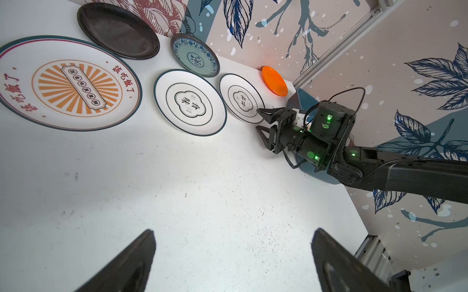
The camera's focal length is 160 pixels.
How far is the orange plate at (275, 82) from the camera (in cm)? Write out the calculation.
Real span: about 15.2 cm
Edges: (262, 67), (286, 95)
Apparent span = sqrt((286 - 262)^2 + (95 - 67)^2) = 37 px
Depth = focal length * real span / apparent span = 160 * 15.2 / 37 = 65.7 cm
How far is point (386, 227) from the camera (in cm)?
63.6
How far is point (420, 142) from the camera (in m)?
0.554
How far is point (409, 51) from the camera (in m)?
0.571
